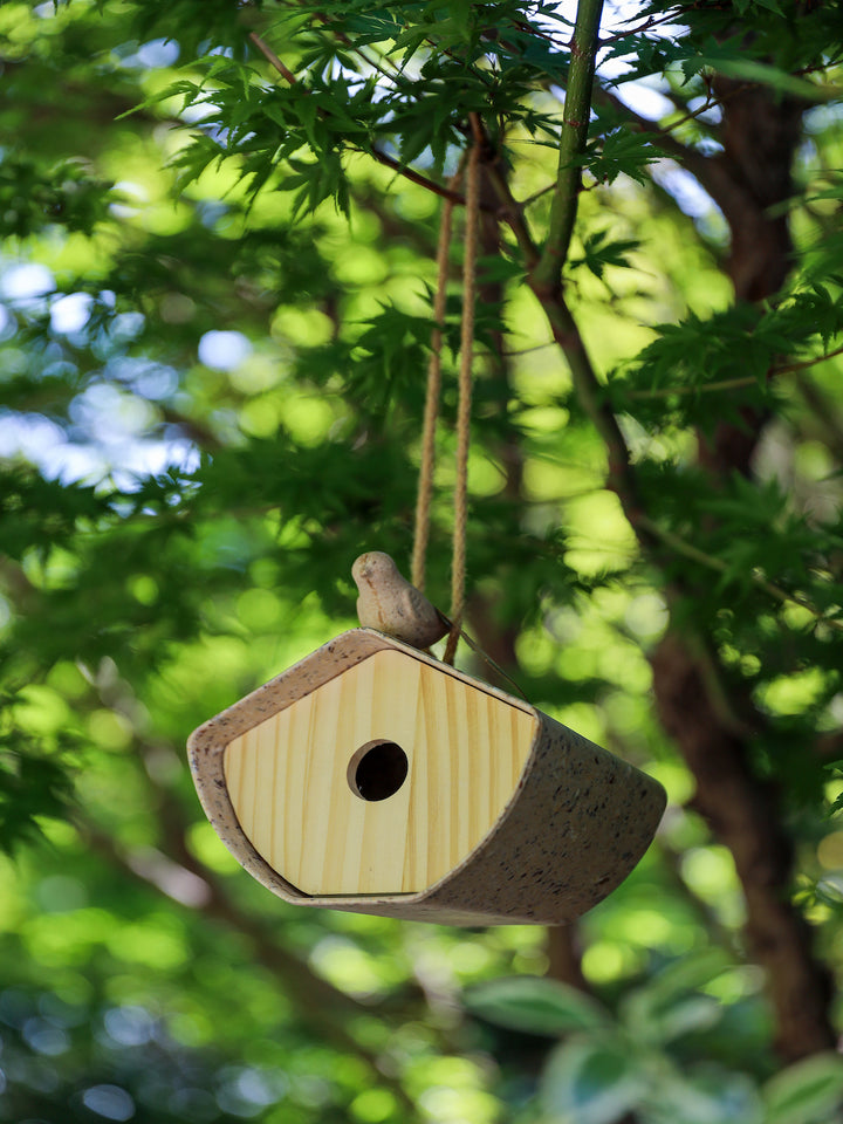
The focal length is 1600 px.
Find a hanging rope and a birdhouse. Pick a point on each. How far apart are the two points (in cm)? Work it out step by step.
Hanging rope: pixel (464, 404), depth ~ 89.1 cm
Birdhouse: pixel (417, 794), depth ~ 82.8 cm
Offset across the image ~ 20.9 cm
Depth offset = 89.1 - 82.8 = 6.3 cm
Total distance = sqrt(offset across the image**2 + depth offset**2) = sqrt(20.9**2 + 6.3**2) = 21.8 cm
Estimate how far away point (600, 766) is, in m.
0.820
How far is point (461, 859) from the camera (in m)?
0.796
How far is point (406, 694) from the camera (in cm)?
84.1
